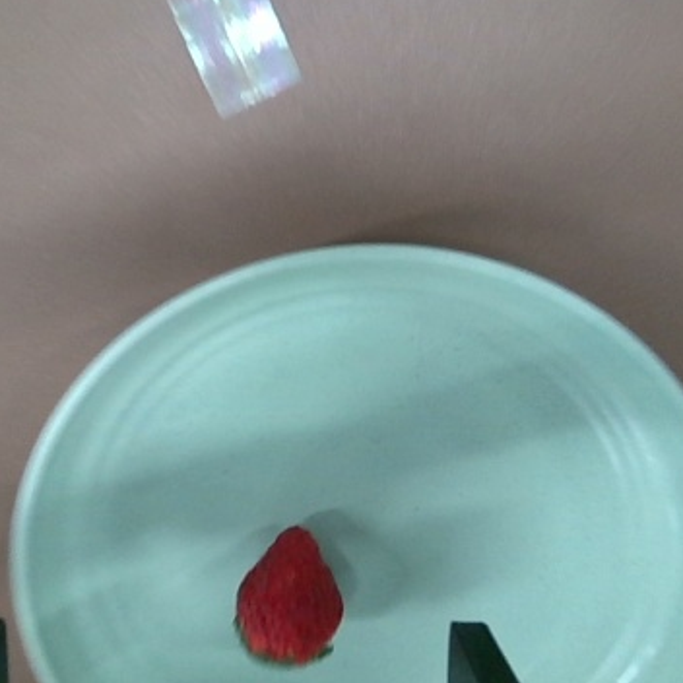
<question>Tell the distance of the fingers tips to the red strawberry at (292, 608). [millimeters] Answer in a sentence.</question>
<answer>Measured at the fingertips, my distance to the red strawberry at (292, 608) is 42mm.</answer>
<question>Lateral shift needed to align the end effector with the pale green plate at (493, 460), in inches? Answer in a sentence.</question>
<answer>Laterally, the pale green plate at (493, 460) lies away from the gripper tips by 2.8in to the right.</answer>
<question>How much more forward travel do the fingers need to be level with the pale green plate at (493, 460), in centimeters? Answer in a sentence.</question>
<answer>Ignoring sideways offset, the pale green plate at (493, 460) is ahead of the fingertips along the gripper's pointing direction by 4.9cm.</answer>
